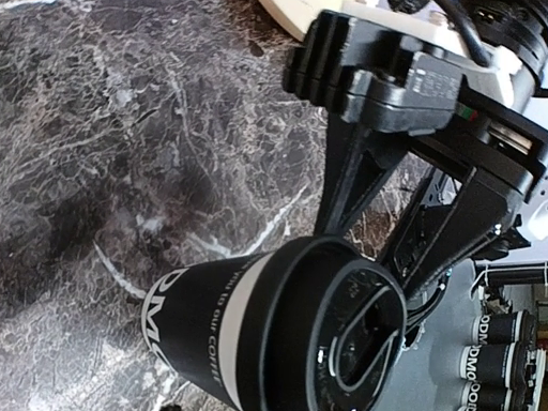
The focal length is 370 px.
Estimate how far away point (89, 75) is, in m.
0.19
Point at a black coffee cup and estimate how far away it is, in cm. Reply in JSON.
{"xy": [269, 332], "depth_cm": 11.2}
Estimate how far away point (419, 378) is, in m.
0.43
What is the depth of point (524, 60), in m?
0.12
